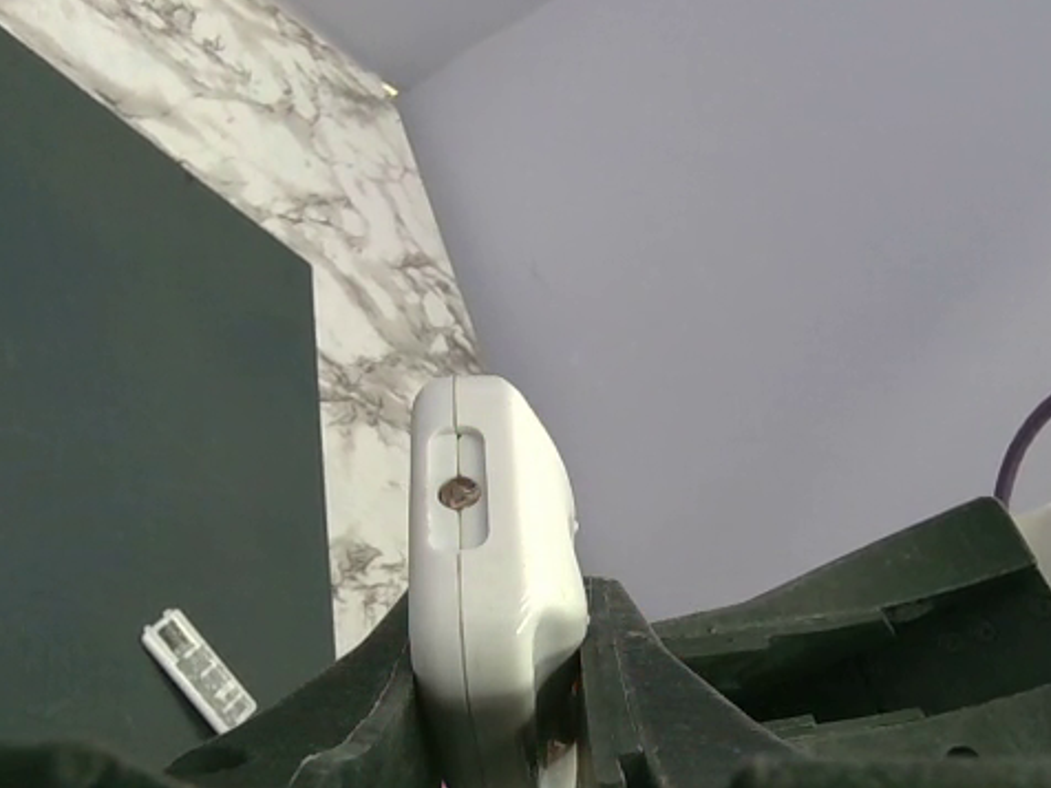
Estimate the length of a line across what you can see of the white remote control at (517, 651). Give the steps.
Real span ≈ 2.0 cm
Edge pixels: (411, 651), (577, 651)
Span in the image = 577 - 411 = 166 px
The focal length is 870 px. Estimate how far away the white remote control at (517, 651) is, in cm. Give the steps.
Depth = focal length · real span / span in the image = 870 · 2.0 / 166 = 10.5 cm
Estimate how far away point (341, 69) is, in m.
0.834
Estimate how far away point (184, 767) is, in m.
0.073
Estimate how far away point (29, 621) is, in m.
0.306
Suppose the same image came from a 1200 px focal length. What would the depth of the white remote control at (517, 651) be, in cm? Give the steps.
Depth = focal length · real span / span in the image = 1200 · 2.0 / 166 = 14.5 cm
